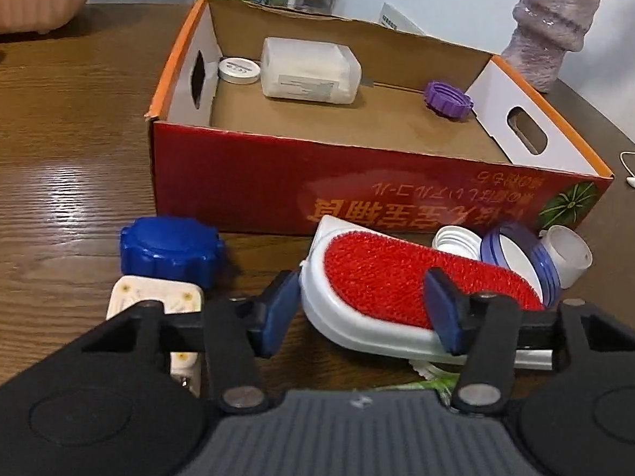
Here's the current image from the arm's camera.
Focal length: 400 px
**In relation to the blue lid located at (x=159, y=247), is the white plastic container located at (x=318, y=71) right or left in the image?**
right

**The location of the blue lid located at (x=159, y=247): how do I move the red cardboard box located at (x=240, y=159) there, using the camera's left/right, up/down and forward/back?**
left 31 mm / down 40 mm / back 27 mm

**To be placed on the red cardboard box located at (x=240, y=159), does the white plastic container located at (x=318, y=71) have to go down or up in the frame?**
down

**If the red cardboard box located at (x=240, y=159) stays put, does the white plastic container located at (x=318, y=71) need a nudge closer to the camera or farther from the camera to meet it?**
closer

